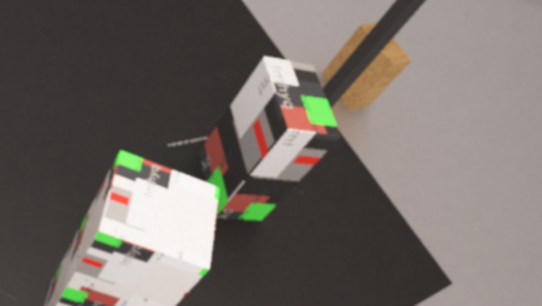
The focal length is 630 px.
the depth at the box at (267, 139)?
Answer:
Approx. 60.8 cm
Point (465, 298) is how far from the camera?
Answer:
Approx. 217.6 cm
Answer this for the image: point (317, 60) closer to the camera than point (234, 218)?
Answer:
No
Distance of point (194, 0) from camera < 50 cm?
Answer:
No
